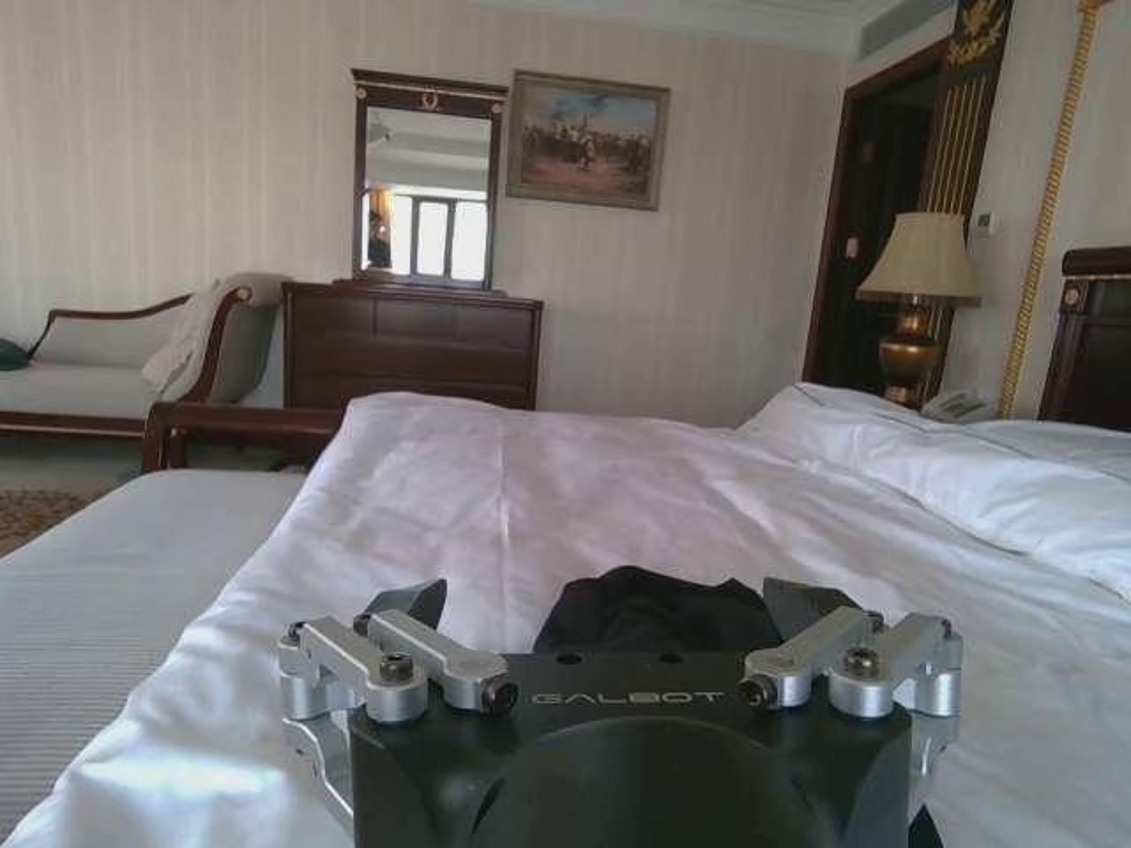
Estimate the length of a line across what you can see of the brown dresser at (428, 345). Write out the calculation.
True span ≈ 113.1 cm
Edge pixels: (284, 345), (537, 346)
Apparent span = √((537 − 284)² + (346 − 345)²) = 253 px
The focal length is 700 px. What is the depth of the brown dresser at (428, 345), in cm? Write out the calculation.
Depth = focal length × true span ÷ apparent span = 700 × 113.1 ÷ 253 = 312.9 cm
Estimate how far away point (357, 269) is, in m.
3.46
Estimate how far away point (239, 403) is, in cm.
343.4
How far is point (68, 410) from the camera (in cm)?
281.4
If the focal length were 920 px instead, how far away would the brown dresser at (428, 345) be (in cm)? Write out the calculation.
Depth = focal length × true span ÷ apparent span = 920 × 113.1 ÷ 253 = 411.3 cm
